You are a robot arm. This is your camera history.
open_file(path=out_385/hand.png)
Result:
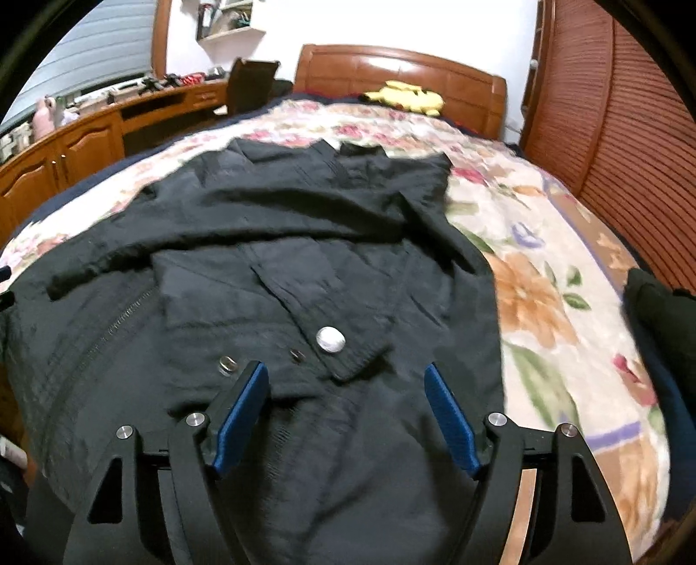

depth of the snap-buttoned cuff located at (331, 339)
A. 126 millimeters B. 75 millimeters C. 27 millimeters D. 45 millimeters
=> A. 126 millimeters
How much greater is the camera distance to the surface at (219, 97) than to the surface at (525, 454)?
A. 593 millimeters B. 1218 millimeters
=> B. 1218 millimeters
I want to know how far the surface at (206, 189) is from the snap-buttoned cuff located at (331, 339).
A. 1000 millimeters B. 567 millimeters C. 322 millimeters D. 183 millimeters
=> D. 183 millimeters
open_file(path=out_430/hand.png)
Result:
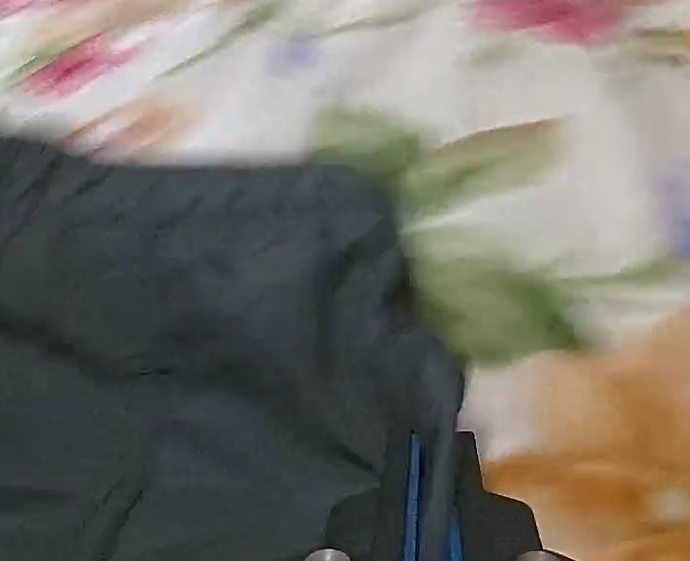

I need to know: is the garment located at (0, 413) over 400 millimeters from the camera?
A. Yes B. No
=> B. No
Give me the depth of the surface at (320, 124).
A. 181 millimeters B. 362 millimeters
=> B. 362 millimeters
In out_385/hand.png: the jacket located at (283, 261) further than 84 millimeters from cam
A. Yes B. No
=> A. Yes
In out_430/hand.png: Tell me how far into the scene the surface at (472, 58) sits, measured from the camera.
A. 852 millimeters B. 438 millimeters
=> B. 438 millimeters
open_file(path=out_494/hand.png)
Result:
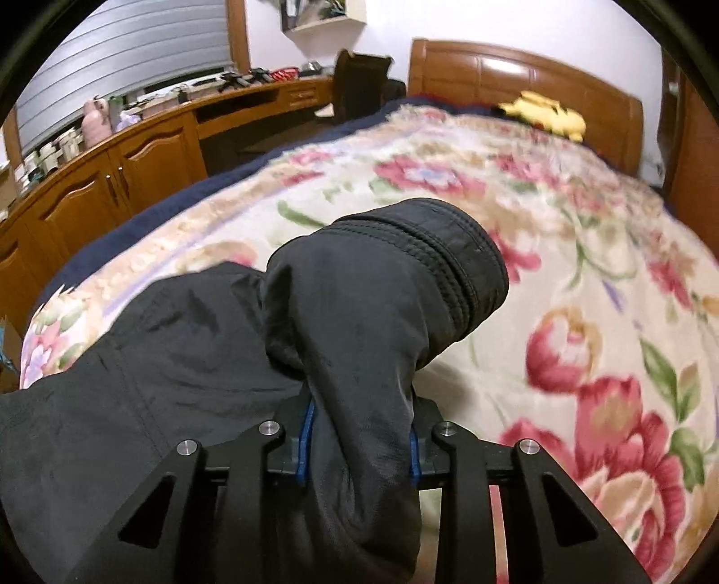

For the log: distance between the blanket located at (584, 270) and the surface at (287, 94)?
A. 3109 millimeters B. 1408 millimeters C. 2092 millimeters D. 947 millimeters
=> B. 1408 millimeters
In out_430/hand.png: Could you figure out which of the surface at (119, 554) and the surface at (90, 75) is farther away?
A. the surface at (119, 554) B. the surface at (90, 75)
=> B. the surface at (90, 75)
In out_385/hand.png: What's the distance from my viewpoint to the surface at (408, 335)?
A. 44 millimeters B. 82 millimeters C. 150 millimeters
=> C. 150 millimeters
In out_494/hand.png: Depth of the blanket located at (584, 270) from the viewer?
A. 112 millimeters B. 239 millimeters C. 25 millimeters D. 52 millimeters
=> B. 239 millimeters
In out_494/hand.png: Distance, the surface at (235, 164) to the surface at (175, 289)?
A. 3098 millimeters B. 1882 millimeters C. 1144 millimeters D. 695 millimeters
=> C. 1144 millimeters
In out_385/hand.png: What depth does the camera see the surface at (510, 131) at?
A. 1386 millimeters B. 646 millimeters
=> A. 1386 millimeters
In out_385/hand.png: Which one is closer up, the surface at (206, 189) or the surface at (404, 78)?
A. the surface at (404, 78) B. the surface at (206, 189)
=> B. the surface at (206, 189)
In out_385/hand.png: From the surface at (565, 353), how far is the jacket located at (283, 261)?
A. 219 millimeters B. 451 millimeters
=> A. 219 millimeters
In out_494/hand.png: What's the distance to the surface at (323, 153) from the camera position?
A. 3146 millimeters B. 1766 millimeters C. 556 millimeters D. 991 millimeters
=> C. 556 millimeters
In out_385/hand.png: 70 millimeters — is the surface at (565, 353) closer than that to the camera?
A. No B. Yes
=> A. No
